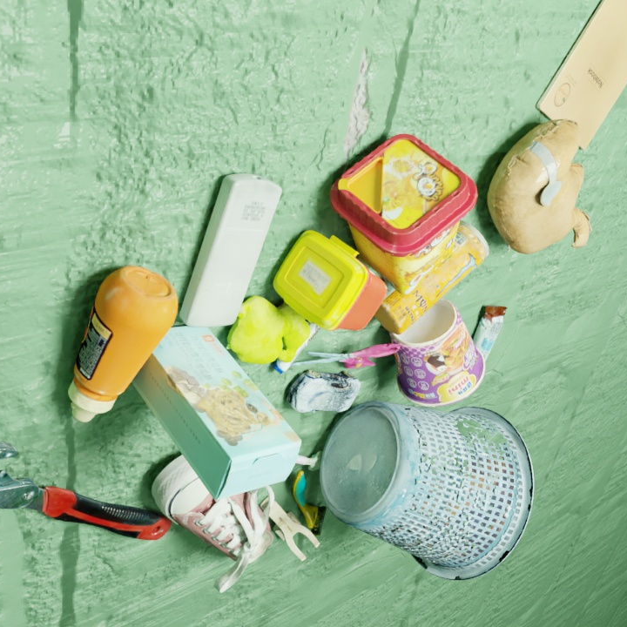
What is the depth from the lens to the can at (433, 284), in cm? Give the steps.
Edge pixels: (481, 233), (385, 329)
Physical span across the view ≈ 15.4 cm
Apparent span = sqrt((481 - 385)^2 + (329 - 233)^2) = 136 px
Focal length ≈ 800 px
Depth = focal length * physical span / apparent span = 800 * 15.4 / 136 = 90.6 cm
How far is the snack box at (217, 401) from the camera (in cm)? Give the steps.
Edge pixels: (166, 332), (284, 480)
Physical span across the view ≈ 16.6 cm
Apparent span = sqrt((284 - 166)^2 + (480 - 332)^2) = 189 px
Depth = focal length * physical span / apparent span = 800 * 16.6 / 189 = 70.3 cm
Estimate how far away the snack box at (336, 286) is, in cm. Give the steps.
Edge pixels: (286, 255), (375, 314)
Physical span across the view ≈ 10.6 cm
Apparent span = sqrt((375 - 286)^2 + (314 - 255)^2) = 107 px
Depth = focal length * physical span / apparent span = 800 * 10.6 / 107 = 79.3 cm
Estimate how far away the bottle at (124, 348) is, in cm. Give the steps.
Edge pixels: (168, 282), (72, 416)
Physical span across the view ≈ 14.1 cm
Apparent span = sqrt((168 - 72)^2 + (416 - 282)^2) = 165 px
Depth = focal length * physical span / apparent span = 800 * 14.1 / 165 = 68.4 cm
